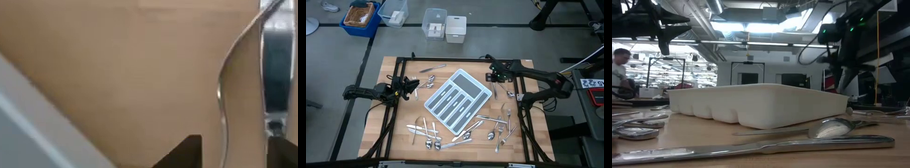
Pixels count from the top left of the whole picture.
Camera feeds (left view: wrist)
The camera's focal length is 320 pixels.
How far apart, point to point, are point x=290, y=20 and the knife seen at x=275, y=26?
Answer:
0.8 centimeters
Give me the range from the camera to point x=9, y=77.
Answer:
20.4 centimeters
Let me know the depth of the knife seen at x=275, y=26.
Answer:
16.9 centimeters
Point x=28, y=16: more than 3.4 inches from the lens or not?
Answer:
yes
